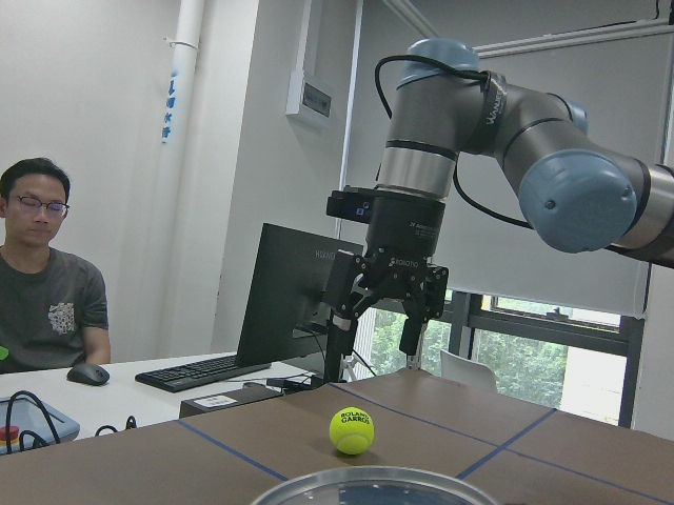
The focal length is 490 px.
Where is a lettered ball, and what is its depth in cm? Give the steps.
Position in the image: (352, 426)
Edge pixels: (352, 407), (352, 453)
Apparent span = 453 - 407 = 46 px
True span ≈ 6.6 cm
Depth = focal length * true span / apparent span = 490 * 6.6 / 46 = 70.3 cm
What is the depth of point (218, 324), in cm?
247.0
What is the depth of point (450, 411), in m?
1.032
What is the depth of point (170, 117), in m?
2.545
